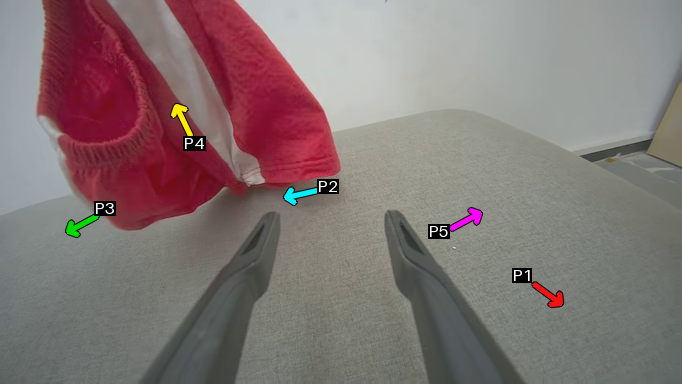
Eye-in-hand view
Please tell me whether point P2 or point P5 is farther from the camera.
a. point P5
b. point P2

b

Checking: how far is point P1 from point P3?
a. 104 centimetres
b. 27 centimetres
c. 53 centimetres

c

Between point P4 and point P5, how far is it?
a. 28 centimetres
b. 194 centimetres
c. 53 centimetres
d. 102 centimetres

a

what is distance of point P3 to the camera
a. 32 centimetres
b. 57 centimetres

a

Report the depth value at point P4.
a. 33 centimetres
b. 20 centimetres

b

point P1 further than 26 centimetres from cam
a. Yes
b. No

b

